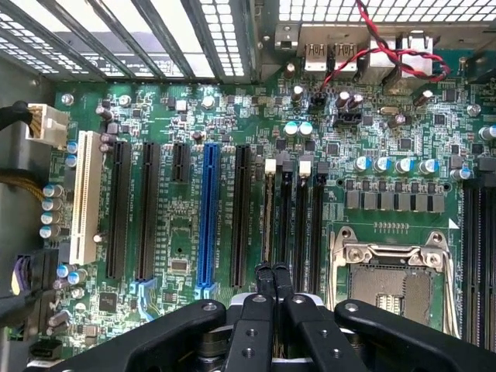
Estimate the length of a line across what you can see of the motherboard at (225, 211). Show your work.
True size ≈ 26.7 cm
Endpoints: (57, 220), (464, 199)
Size in pixels = √((464 - 57)² + (220 - 199)²) = 408 px
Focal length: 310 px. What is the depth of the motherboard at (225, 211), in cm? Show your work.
Distance = focal length × true size / size in pixels = 310 × 26.7 / 408 = 20.3 cm
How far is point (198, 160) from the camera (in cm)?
20.4
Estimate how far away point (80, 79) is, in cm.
20.9
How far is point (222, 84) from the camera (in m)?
0.206
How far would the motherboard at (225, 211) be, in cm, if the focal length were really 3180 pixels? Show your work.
Distance = focal length × true size / size in pixels = 3180 × 26.7 / 408 = 208.1 cm
